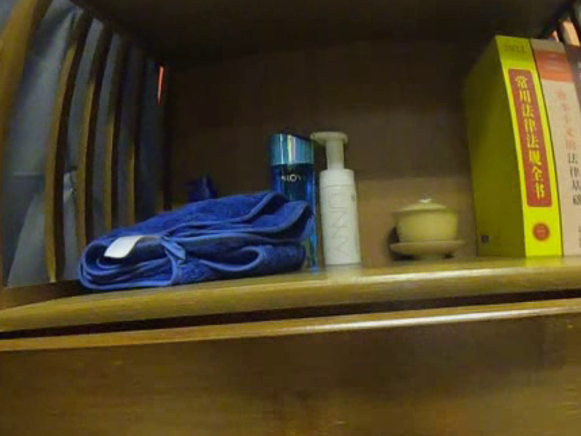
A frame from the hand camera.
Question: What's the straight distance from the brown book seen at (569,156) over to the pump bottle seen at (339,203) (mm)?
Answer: 274 millimeters

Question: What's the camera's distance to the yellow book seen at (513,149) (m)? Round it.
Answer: 0.40 meters

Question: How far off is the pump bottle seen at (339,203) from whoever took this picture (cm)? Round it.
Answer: 54 centimeters

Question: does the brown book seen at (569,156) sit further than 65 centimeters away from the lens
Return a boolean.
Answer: false

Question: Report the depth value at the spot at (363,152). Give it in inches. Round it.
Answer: 24 inches

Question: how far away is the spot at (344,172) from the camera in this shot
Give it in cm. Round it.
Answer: 55 centimeters

